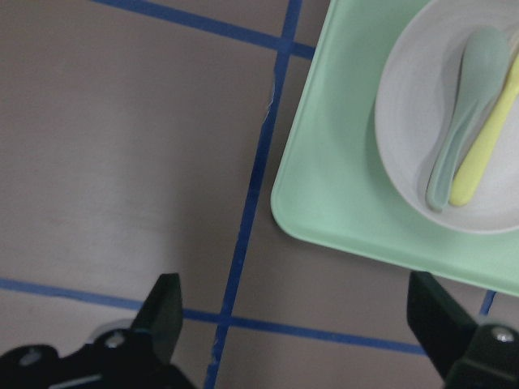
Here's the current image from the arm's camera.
<question>Whether the mint-green tray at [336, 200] is to the gripper's right.</question>
<answer>yes</answer>
<question>What is the projected distance from the fingertips to the mint-green tray along the approach direction? Answer in millimetres. Leave out the unit.</question>
<answer>157</answer>
